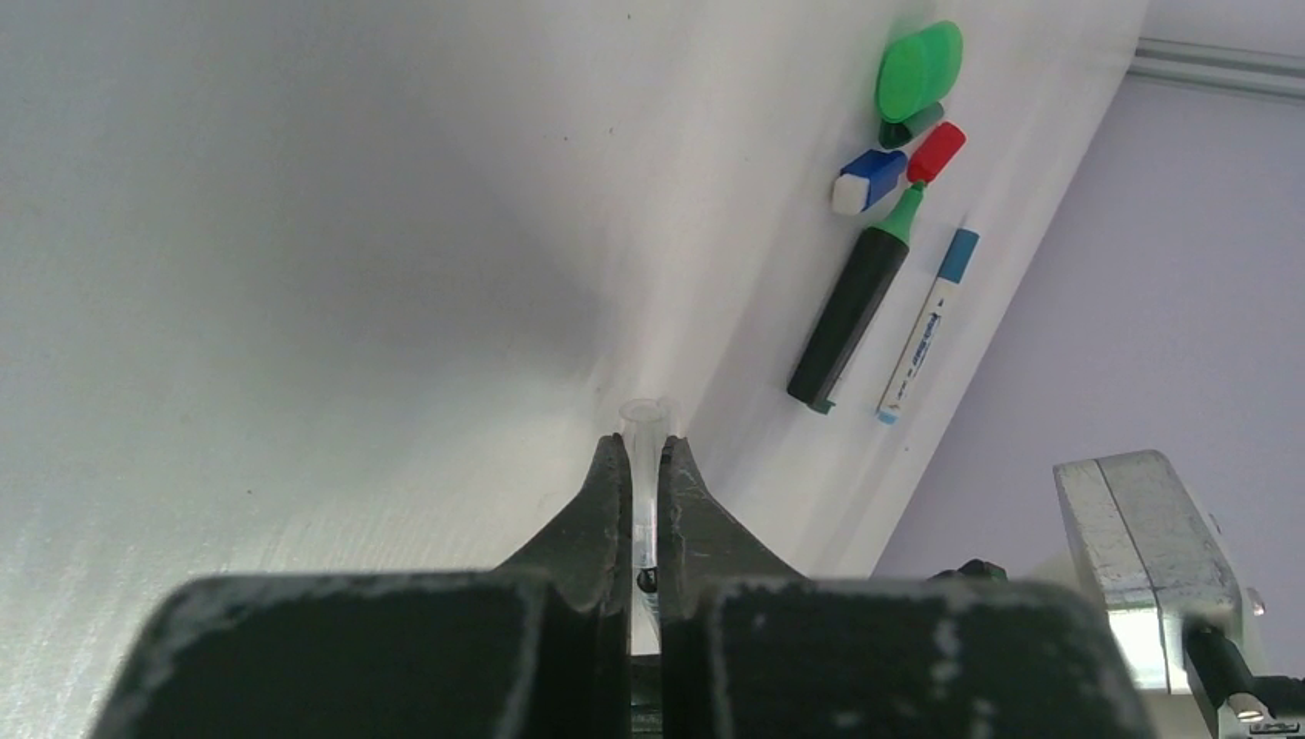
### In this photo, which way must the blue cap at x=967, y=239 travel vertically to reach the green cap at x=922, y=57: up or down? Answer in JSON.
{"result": "up"}

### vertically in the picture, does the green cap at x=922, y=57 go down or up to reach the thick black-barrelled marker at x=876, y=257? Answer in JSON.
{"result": "down"}

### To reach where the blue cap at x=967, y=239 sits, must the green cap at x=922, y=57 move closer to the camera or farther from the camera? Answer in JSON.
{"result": "farther"}

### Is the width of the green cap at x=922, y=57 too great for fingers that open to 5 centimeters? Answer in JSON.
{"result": false}

